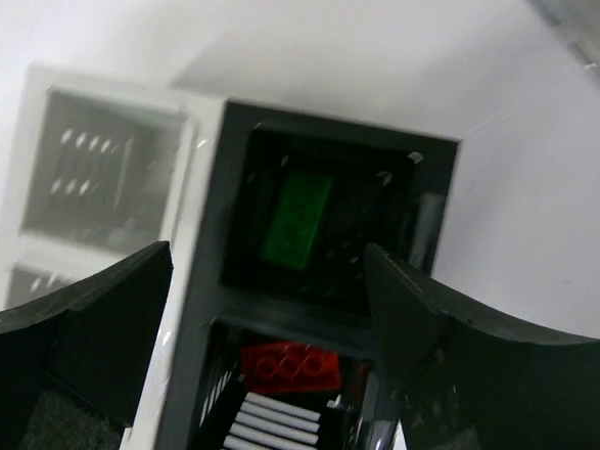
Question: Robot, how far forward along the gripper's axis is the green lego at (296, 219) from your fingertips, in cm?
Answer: 8.8 centimeters.

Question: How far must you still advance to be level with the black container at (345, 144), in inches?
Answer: 2.3 inches.

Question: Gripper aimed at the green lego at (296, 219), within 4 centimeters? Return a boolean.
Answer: False

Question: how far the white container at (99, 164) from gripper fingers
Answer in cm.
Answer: 15.2 centimeters.

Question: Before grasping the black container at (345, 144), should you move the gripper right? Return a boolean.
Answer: True

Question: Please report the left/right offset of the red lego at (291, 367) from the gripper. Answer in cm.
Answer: Right: 1.2 centimeters.

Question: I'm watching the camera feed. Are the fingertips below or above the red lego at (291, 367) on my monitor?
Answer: Above.

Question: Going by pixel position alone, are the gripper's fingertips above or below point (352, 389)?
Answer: Above.

